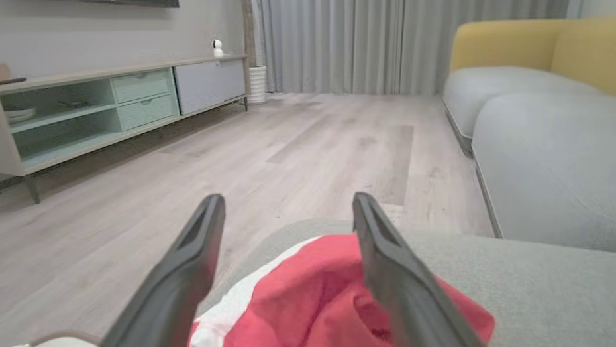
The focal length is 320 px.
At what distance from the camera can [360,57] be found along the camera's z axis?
11.600 feet

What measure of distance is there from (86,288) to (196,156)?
3.485 feet

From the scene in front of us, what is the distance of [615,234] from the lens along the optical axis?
493mm

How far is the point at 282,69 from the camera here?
12.574ft

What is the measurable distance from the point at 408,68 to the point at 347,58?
25.62 inches

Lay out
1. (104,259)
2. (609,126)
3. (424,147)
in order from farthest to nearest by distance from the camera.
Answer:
(424,147)
(104,259)
(609,126)

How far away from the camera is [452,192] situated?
1.337 metres

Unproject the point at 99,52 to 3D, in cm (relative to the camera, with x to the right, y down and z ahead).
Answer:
(-125.2, -73.2, 186.4)

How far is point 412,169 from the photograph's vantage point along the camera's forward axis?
1565 mm

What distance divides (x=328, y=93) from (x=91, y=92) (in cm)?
253.1

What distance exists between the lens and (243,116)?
278.1 centimetres

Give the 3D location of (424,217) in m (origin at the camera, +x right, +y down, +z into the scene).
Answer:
(0.412, 0.155, 1.166)

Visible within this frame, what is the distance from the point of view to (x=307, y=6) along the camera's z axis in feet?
11.564

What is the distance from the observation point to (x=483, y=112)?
1387mm

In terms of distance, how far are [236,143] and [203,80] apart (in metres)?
0.593

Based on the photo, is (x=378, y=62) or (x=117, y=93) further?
(x=378, y=62)

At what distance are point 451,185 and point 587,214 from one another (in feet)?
2.879

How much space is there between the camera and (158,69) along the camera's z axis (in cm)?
188.8

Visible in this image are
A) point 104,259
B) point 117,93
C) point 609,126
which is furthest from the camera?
point 117,93

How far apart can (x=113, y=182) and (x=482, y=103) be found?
5.844 ft

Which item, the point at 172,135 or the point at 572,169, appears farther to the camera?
the point at 172,135

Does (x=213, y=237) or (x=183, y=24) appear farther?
(x=183, y=24)

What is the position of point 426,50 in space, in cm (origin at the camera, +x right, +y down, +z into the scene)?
(118.8, -123.3, 333.3)
